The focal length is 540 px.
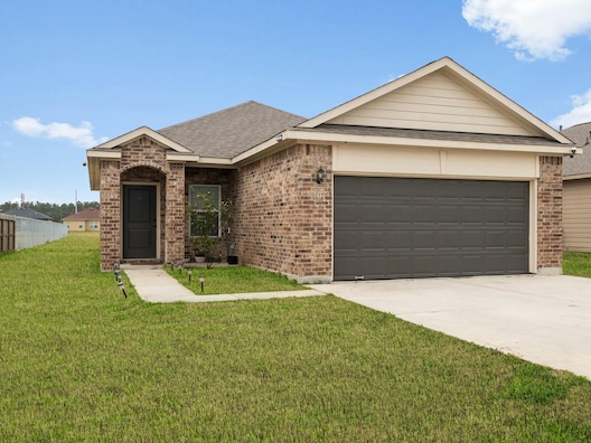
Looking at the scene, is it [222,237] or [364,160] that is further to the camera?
[222,237]

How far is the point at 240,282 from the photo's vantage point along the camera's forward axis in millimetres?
11809

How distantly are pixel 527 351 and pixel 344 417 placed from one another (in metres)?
2.61

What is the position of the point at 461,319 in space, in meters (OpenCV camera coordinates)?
(2.30, 1.35, 7.44)

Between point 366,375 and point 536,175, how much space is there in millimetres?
10256

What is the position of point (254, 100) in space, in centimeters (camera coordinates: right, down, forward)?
(-168, -501, 2255)

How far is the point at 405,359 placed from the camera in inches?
208

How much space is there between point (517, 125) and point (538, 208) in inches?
85.7

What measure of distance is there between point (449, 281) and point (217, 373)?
8.22 m

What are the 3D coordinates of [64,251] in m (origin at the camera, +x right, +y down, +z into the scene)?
(-10.92, 1.40, 26.28)

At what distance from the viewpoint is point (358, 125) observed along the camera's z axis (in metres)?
12.4

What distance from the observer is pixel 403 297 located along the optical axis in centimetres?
968

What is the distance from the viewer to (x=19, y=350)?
5918mm

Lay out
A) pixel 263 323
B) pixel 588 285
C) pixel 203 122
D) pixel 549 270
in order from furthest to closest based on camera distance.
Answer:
pixel 203 122, pixel 549 270, pixel 588 285, pixel 263 323

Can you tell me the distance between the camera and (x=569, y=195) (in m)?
23.5

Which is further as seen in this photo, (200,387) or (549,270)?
(549,270)

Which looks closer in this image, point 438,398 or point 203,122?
point 438,398

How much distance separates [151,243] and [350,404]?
1398 centimetres

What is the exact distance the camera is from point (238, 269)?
14999mm

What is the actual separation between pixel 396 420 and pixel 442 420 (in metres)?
0.32

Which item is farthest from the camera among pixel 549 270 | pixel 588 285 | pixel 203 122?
pixel 203 122

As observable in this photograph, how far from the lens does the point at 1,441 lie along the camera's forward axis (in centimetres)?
357

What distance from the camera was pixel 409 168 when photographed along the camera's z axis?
1233cm
